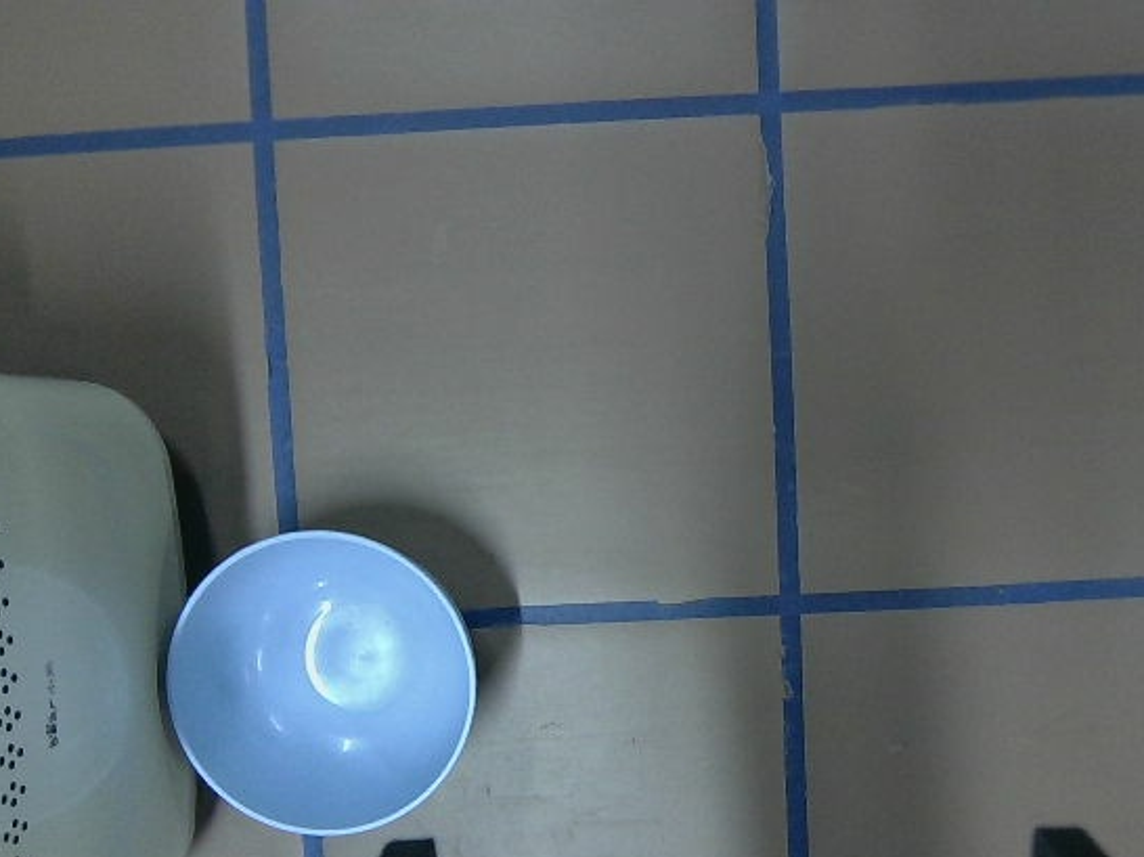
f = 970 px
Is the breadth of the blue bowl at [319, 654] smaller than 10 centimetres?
nope

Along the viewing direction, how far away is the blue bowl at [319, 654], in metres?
I'd estimate 0.472 metres.

